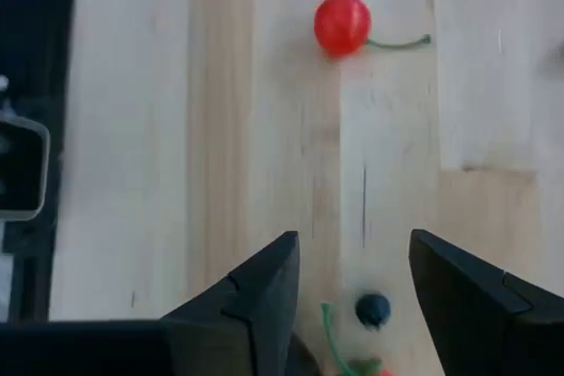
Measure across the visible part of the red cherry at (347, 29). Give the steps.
Physical size ≈ 2.5 cm
Edge pixels: (314, 29), (370, 29)
Size in pixels = 370 − 314 = 56 px
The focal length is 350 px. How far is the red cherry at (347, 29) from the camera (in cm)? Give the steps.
Depth = focal length × physical size / size in pixels = 350 × 2.5 / 56 = 15.6 cm
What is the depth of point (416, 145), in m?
0.16
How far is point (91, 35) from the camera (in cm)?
18.0
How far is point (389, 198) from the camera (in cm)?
16.0
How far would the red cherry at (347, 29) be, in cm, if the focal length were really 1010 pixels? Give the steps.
Depth = focal length × physical size / size in pixels = 1010 × 2.5 / 56 = 45.1 cm
